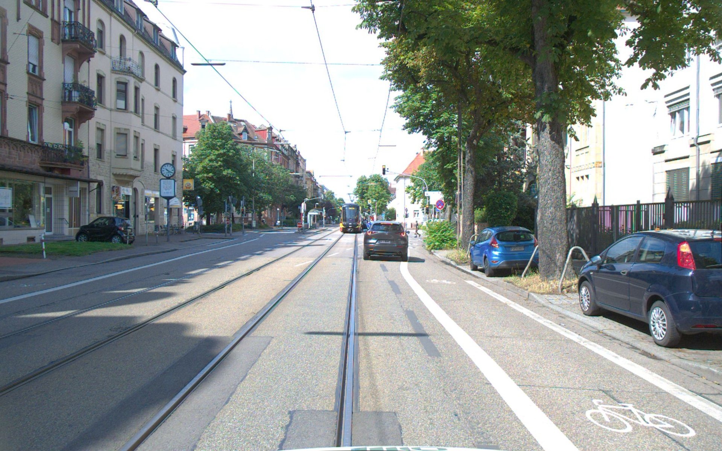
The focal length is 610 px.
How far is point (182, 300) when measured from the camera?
11.7 meters

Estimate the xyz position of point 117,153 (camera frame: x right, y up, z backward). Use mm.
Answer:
(-17499, 4555, -42665)

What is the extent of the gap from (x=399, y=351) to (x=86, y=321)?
16.4ft

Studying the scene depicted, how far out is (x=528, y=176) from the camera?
45519mm

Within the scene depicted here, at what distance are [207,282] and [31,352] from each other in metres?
7.96

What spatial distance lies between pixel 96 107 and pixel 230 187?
3793cm

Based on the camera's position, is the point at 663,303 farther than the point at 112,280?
No

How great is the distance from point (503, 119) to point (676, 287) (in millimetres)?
17601

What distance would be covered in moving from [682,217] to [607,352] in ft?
35.7

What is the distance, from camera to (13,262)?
833 inches

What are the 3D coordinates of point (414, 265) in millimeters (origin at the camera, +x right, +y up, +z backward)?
(1730, -1508, -21999)

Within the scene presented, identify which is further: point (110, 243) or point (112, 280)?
point (110, 243)

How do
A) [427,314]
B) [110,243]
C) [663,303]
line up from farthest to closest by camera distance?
[110,243] → [427,314] → [663,303]

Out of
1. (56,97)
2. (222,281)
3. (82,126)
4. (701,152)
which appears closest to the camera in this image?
(222,281)

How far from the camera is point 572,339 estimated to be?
8.46m

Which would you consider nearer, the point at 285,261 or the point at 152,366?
the point at 152,366

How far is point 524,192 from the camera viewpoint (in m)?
42.0

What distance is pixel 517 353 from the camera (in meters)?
7.31

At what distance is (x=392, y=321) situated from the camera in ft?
30.7

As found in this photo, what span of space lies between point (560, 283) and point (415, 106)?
21362 mm

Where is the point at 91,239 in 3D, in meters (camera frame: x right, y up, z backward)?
(-15.12, -0.91, -33.34)

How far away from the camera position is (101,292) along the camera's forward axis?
1302cm

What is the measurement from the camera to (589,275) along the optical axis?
10.7 metres
